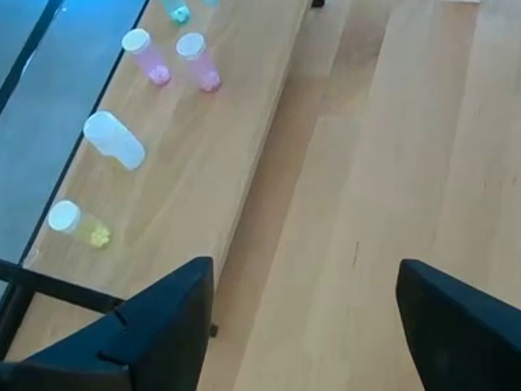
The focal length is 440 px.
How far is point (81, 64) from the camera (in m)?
1.79
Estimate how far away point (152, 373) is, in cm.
6.7
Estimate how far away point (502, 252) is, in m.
0.39
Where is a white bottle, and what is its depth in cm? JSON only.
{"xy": [108, 136], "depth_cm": 39.8}
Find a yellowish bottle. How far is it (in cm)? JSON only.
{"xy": [69, 222], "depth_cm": 36.7}
